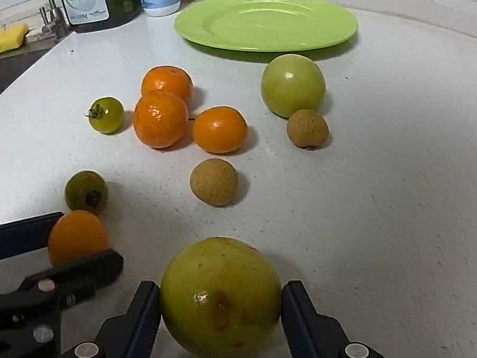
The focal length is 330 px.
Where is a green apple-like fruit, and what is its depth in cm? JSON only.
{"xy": [293, 80], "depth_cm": 21.6}
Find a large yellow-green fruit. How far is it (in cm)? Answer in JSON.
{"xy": [220, 289], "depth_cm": 10.4}
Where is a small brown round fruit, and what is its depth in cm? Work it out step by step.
Location: (214, 181)
Endpoints: (192, 170), (236, 192)
Apparent size = √((236 - 192)² + (192 - 170)²) = 49 px
Real size ≈ 2.8 cm
Distance = focal length × real size / apparent size = 330 × 2.8 / 49 = 18.9 cm
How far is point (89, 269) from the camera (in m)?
0.14
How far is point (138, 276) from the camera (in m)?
0.17
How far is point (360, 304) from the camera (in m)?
0.15
